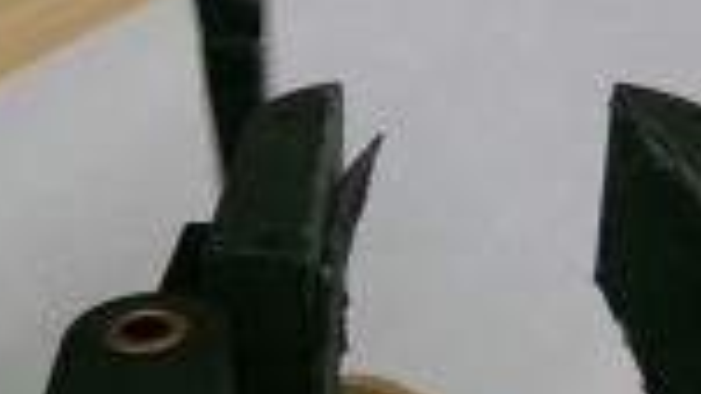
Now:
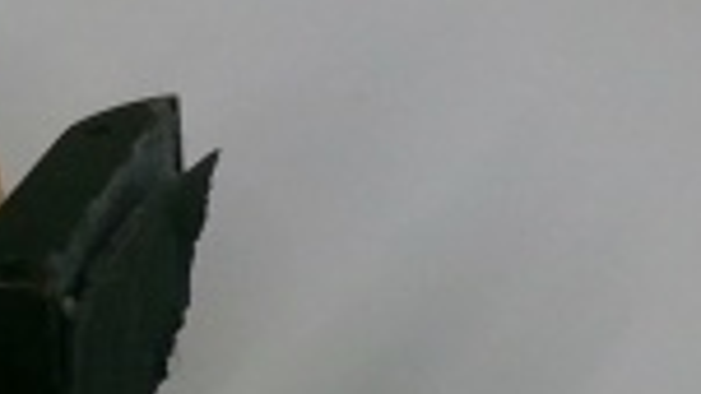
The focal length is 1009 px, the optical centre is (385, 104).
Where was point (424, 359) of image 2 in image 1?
out of view
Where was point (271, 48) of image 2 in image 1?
hidden
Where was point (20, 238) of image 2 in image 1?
on the gripper
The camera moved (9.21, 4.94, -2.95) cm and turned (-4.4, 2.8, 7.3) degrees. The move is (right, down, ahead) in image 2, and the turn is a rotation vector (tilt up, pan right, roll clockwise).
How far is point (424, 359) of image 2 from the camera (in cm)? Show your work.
Same point in image 1: out of view, so can't triangulate
Estimated depth ≈ 22.3 cm
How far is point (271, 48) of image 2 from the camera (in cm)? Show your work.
Same point in image 1: hidden, so can't triangulate
Estimated depth ≈ 27.7 cm
